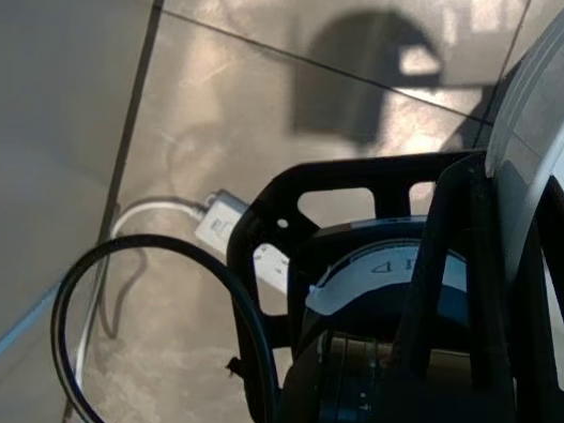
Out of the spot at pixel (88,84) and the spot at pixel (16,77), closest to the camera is the spot at pixel (16,77).
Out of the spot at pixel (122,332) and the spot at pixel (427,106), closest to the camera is the spot at pixel (427,106).
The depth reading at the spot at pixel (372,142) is 0.77 meters.
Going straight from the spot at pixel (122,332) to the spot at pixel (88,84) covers 0.37 meters.
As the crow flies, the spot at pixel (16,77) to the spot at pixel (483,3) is 0.45 meters.
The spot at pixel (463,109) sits 0.74 meters from the camera.
